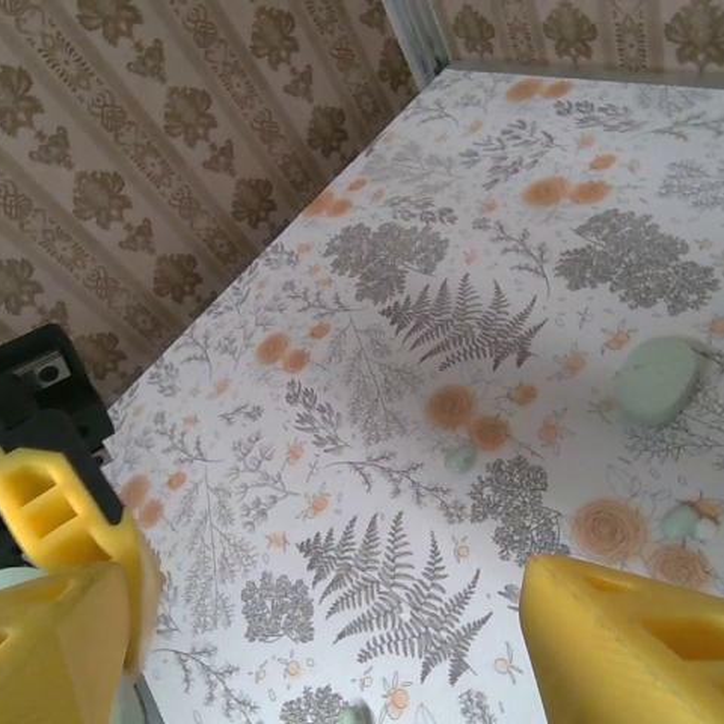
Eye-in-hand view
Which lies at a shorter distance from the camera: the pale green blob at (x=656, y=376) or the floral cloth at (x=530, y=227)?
When the pale green blob at (x=656, y=376) and the floral cloth at (x=530, y=227) are compared by distance to the camera, the closer is the pale green blob.
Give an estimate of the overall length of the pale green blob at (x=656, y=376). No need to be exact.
The longest visible dimension of the pale green blob at (x=656, y=376) is 6 centimeters.
